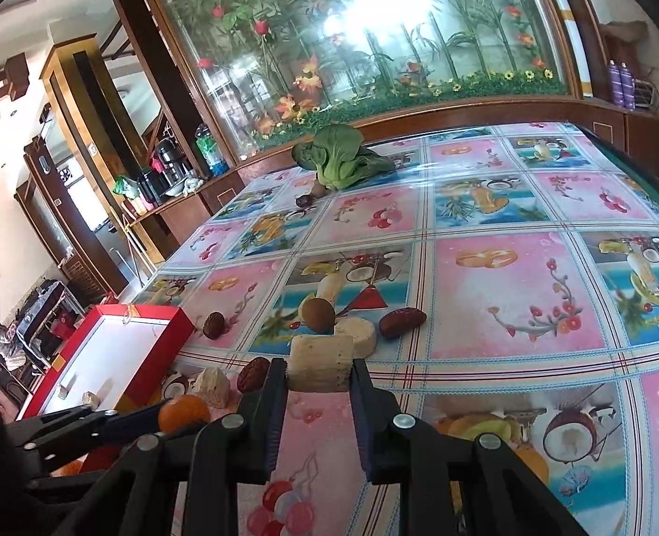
closest to lens, the pale cut chunk at (319, 367) or the spot at pixel (223, 77) = pale cut chunk at (319, 367)
front-most of the spot at pixel (124, 273), the spot at pixel (317, 331) = spot at pixel (317, 331)
depth reading for the spot at pixel (253, 419) (centimetres) = 7.5
nearer to lens (the spot at pixel (498, 348) / the spot at pixel (536, 377)) = spot at pixel (536, 377)
the spot at pixel (80, 227) depth estimate (centimetres) = 247.4
d(the pale cut chunk at (319, 367), the spot at pixel (124, 273)) (centimetres) = 407.9
3D dist the spot at pixel (80, 227) to the spot at pixel (317, 331) (centimetres) = 379.5
true distance the spot at pixel (536, 377) to the spot at pixel (498, 348) (centimetres) = 3.0
